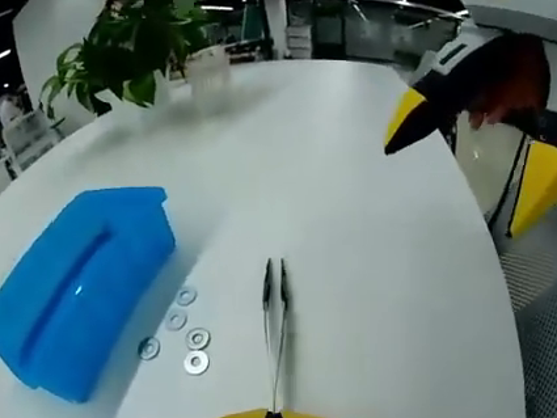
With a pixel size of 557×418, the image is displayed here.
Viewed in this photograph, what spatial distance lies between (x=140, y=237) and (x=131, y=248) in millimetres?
11

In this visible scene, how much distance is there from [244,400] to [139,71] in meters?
0.54

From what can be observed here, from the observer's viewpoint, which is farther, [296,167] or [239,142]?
[239,142]

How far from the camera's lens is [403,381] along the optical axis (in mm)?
118

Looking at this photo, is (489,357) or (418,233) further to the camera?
(418,233)

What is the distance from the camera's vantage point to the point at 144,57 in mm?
419

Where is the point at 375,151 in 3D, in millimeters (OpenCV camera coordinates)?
(123, -79, 339)

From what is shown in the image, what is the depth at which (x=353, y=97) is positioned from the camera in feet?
1.90

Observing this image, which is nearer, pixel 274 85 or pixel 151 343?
pixel 151 343

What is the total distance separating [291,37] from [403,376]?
649.4 centimetres

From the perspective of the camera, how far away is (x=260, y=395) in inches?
4.75

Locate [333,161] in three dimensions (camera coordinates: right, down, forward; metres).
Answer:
(0.063, -0.057, 0.317)

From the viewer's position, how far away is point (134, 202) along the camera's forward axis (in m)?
0.21

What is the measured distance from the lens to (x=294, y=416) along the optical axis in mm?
82

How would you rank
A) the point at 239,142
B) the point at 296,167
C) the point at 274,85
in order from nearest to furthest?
1. the point at 296,167
2. the point at 239,142
3. the point at 274,85

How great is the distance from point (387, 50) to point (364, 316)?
22.638 ft

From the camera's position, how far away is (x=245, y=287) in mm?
181

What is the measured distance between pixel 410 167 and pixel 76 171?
563mm

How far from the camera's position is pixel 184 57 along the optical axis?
0.48 metres

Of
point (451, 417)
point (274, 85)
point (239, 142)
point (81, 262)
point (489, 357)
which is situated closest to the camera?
point (451, 417)

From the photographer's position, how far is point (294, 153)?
1.116ft

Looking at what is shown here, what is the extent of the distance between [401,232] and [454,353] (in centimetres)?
10.9

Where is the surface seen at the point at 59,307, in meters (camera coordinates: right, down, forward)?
(-0.192, 0.072, 0.174)
